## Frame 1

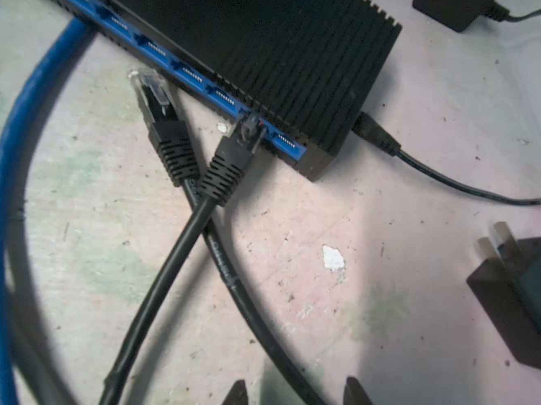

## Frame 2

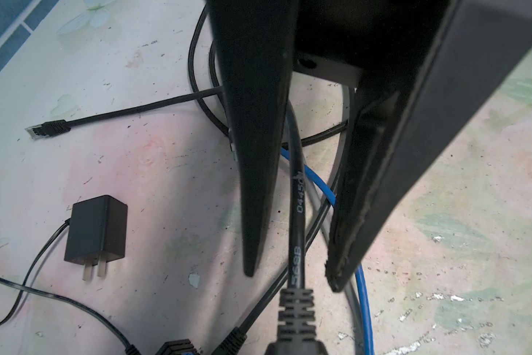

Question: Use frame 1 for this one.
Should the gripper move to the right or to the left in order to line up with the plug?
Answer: Right.

